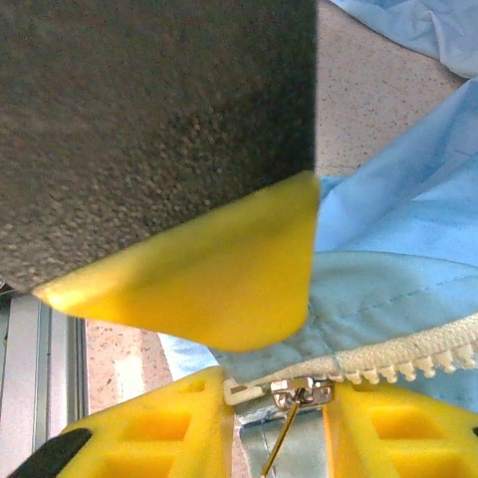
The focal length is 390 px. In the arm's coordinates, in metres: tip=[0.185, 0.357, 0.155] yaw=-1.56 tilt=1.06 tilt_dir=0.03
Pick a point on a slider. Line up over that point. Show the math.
Slider: pixel (300, 392)
Where the gripper would land: (279, 387)
Offset right in the image ≈ 0.005 m
Offset up in the image ≈ -0.004 m
Image right, in the arm's axes = (cos(yaw), sin(yaw)) = (cos(-1.56), sin(-1.56)) = (0.011, -1.000)
Image up, in the arm's axes = (-sin(yaw), cos(yaw)) = (1.000, 0.011)
Move = offset right × image right + offset up × image up = 0.005 × (0.011, -1.000) + (-0.004) × (1.000, 0.011) = (-0.004, -0.005) m
Target = tip + move = (0.185, 0.357) + (-0.004, -0.005) = (0.181, 0.352) m
Distance to move = √((-0.004)² + (-0.005)²) = 0.006 m
Lined up to begin with (within 0.02 m)? 0.006 < 0.02, so yes
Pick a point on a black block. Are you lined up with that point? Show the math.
Black block: pixel (132, 119)
Where the gripper would land: (279, 387)
Offset right in the image ≈ -0.010 m
Offset up in the image ≈ 0.005 m
Image right, in the arm's axes = (cos(yaw), sin(yaw)) = (cos(-1.56), sin(-1.56)) = (0.011, -1.000)
Image up, in the arm's axes = (-sin(yaw), cos(yaw)) = (1.000, 0.011)
Move = offset right × image right + offset up × image up = -0.010 × (0.011, -1.000) + 0.005 × (1.000, 0.011) = (0.005, 0.010) m
Target = tip + move = (0.185, 0.357) + (0.005, 0.010) = (0.190, 0.367) m
Distance to move = √(0.005² + 0.010²) = 0.011 m
Lined up (within 0.02 m)? 0.011 < 0.02, so yes
